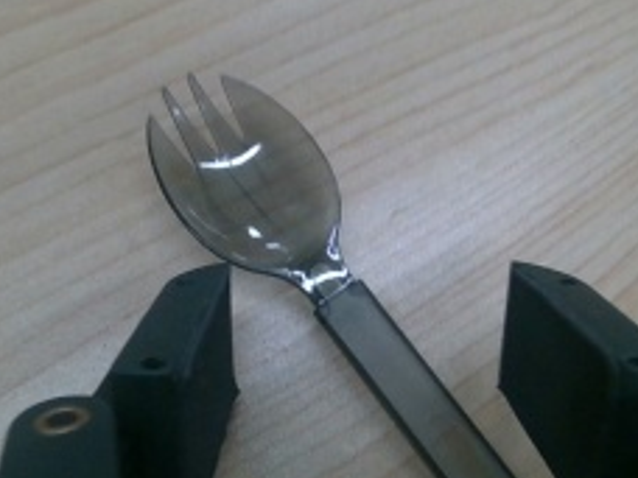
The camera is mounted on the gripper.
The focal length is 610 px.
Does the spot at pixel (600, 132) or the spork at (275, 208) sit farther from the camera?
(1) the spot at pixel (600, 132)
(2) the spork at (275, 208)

1

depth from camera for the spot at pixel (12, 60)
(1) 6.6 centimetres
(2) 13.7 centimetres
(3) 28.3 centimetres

2

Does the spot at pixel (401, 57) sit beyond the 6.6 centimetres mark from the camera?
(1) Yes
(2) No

1

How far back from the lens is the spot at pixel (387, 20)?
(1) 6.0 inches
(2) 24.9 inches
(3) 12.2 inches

1

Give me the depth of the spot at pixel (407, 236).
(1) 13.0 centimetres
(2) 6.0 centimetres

1

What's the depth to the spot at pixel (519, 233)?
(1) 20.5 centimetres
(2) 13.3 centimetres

2

